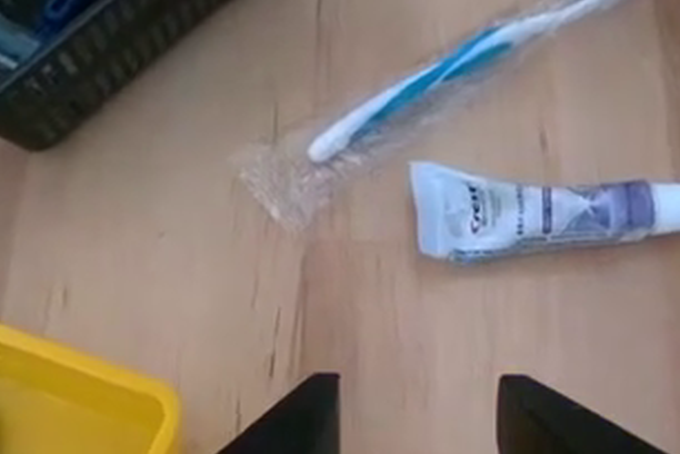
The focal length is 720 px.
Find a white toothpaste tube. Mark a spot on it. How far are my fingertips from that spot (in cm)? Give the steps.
Where the fingertips would meet: pixel (423, 413), depth ≈ 11.0 cm
White toothpaste tube: pixel (487, 216), depth ≈ 24.3 cm
Ahead = object depth - fingertip depth = 24.3 - 11.0 = 13.3 cm
Right of the fingertips ≈ 3.4 cm
Down from the fingertips ≈ -4.3 cm
Distance = √(ahead² + right² + down²) = √(13.3² + 3.4² + (-4.3)²) = 14.4 cm
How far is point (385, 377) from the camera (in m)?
0.243
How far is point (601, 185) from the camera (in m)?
0.237
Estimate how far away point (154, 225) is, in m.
0.266
